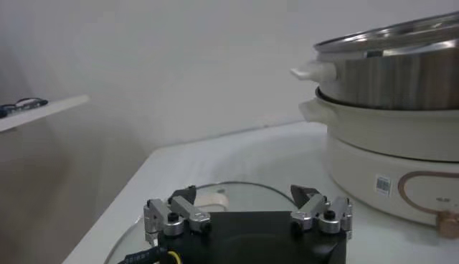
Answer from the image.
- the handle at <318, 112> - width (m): 0.03
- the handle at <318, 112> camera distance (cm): 34
